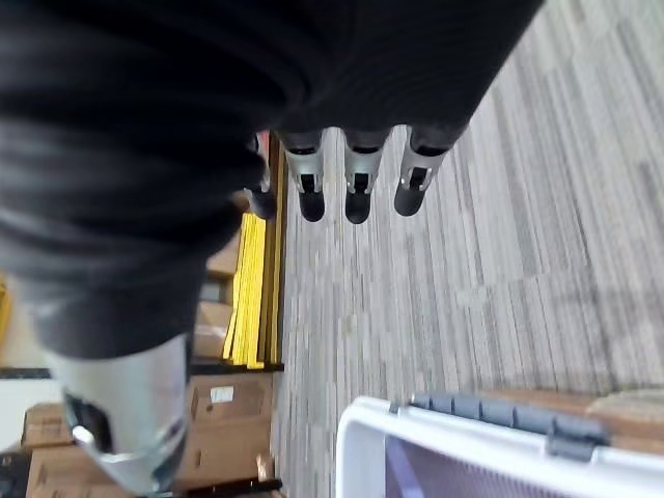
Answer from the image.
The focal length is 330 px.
Give me the depth of the surface at (370, 324). Answer: 1179 millimeters.
How far is it from the surface at (419, 291) over to the surface at (370, 324)? Answer: 259 millimeters.
Next, the distance between the surface at (555, 170) and the surface at (59, 424). Answer: 1829 millimeters.
From the camera's point of view, which is nearer: the surface at (349, 351) or the surface at (127, 397)? Answer: The surface at (127, 397).
What depth would a depth sensor at the camera report for the surface at (555, 170)? Answer: 686 millimeters.
Between the surface at (300, 110) and the surface at (349, 351), how far is it? Answer: 1258 millimeters.
